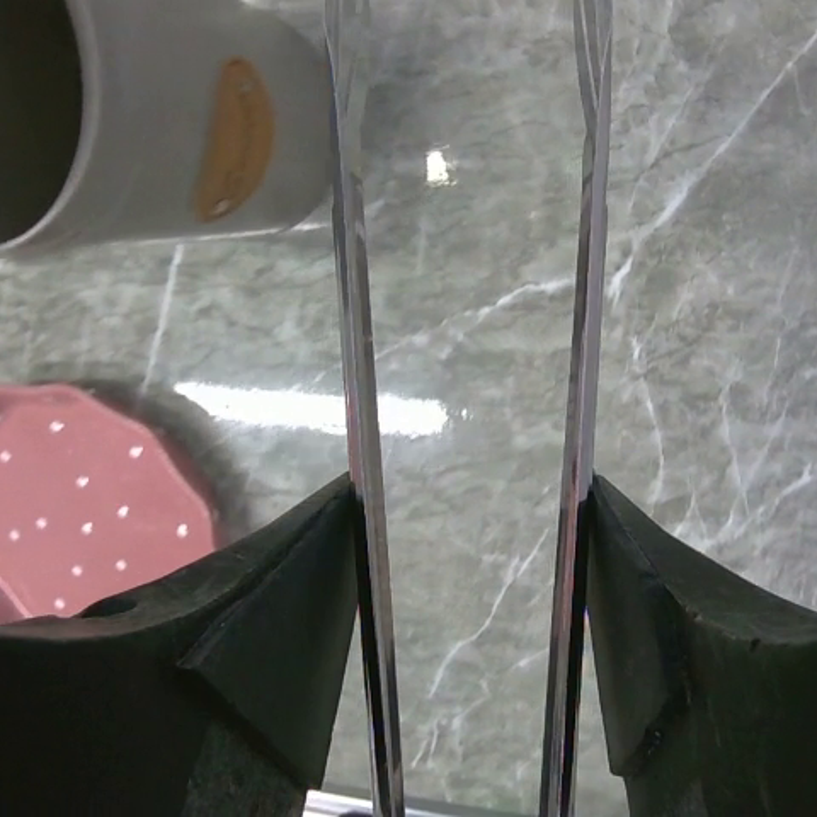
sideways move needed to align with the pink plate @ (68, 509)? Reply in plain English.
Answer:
My estimate is 0.249 meters to the left.
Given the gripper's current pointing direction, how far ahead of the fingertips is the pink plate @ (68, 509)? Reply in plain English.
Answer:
Around 0.120 meters forward.
